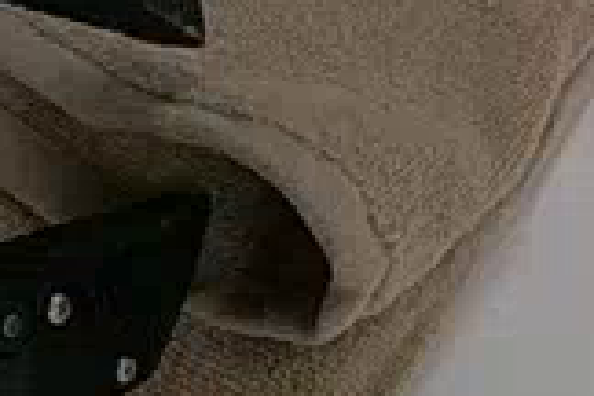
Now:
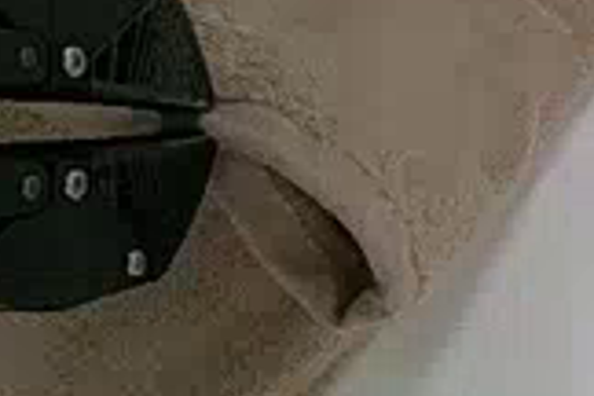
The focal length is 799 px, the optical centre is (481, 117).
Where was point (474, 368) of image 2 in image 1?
out of view
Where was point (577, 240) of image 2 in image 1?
out of view
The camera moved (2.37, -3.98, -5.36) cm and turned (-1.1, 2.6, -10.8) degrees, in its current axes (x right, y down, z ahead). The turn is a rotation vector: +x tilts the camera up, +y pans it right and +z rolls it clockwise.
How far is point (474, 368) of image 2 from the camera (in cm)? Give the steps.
Same point in image 1: out of view, so can't triangulate
Depth by eye ≈ 30.0 cm
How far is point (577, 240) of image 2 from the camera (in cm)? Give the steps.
Same point in image 1: out of view, so can't triangulate
Depth by eye ≈ 34.7 cm
